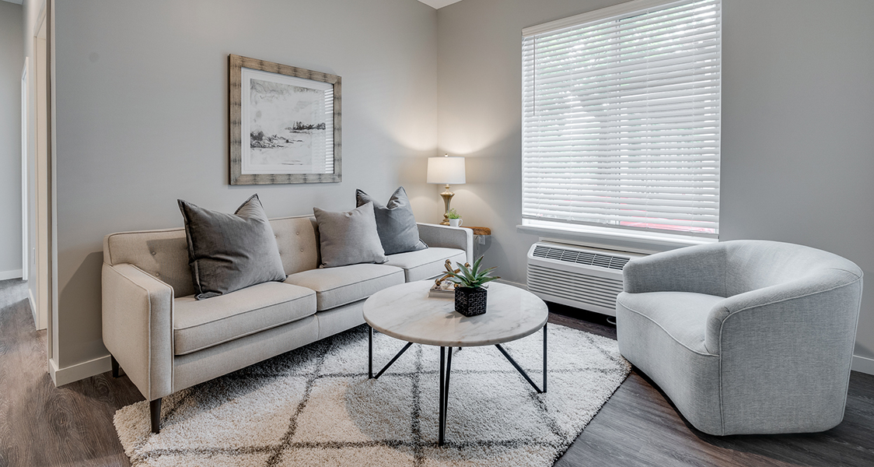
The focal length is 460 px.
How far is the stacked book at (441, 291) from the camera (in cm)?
228.5
